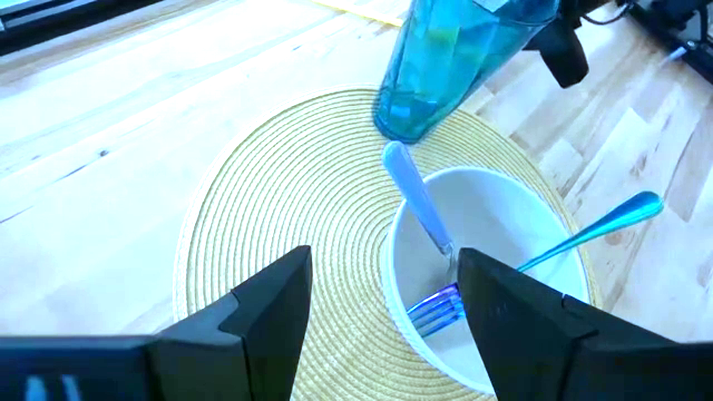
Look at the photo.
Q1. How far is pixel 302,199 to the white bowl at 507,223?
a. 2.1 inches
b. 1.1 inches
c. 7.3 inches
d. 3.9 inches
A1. c. 7.3 inches

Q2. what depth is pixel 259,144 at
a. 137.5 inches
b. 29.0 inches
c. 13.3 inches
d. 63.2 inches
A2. c. 13.3 inches

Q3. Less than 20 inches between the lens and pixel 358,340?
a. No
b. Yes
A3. b. Yes

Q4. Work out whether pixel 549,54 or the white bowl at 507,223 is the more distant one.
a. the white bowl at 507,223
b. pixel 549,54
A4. b. pixel 549,54

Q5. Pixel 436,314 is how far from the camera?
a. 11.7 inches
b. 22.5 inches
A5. a. 11.7 inches

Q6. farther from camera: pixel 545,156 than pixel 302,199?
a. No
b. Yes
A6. b. Yes

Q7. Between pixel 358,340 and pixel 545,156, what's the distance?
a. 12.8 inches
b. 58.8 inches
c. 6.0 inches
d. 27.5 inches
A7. a. 12.8 inches

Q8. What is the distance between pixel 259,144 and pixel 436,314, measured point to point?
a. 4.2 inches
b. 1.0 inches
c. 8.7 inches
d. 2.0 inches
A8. c. 8.7 inches

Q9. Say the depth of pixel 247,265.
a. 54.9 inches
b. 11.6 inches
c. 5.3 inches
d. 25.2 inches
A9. b. 11.6 inches

